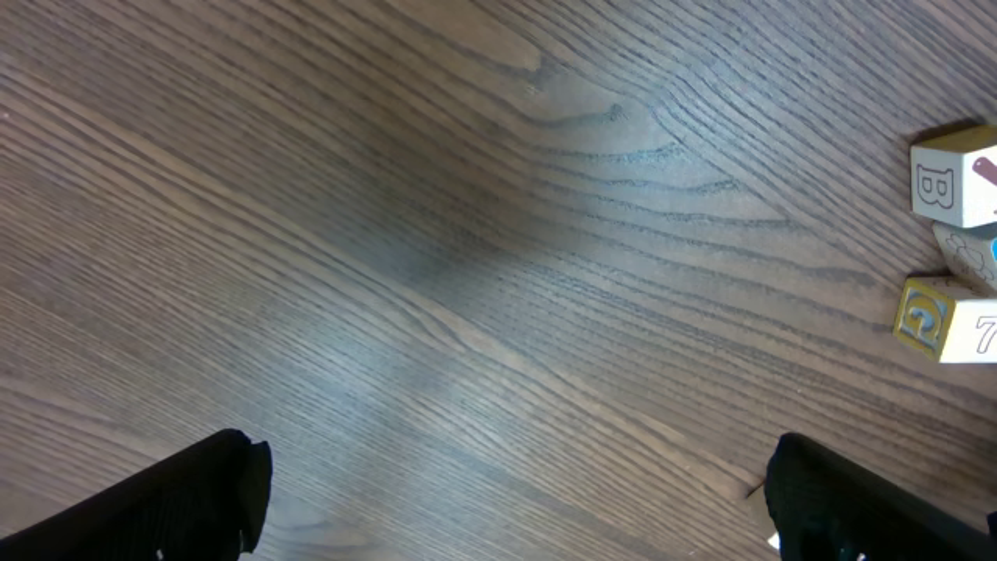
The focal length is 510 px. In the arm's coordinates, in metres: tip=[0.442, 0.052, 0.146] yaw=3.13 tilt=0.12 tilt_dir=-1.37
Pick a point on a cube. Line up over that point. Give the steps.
Cube: pixel (954, 161)
Spot straight below the gripper: (507, 245)
Gap right in the image ≈ 0.170 m
Gap up in the image ≈ 0.045 m
Image right, in the arm's axes = (cos(yaw), sin(yaw)) = (cos(3.13), sin(3.13)) = (-1.000, 0.012)
Image up, in the arm's axes = (-sin(yaw), cos(yaw)) = (-0.012, -1.000)
Move = gap right × image right + gap up × image up = 0.170 × (-1.000, 0.012) + 0.045 × (-0.012, -1.000) = (-0.171, -0.043) m
New position = tip + move = (0.442, 0.052) + (-0.171, -0.043) = (0.271, 0.009) m
Length of the move = √((-0.171)² + (-0.043)²) = 0.176 m
Lined up before moving (within 0.02 m)? 0.176 ≥ 0.02, so no
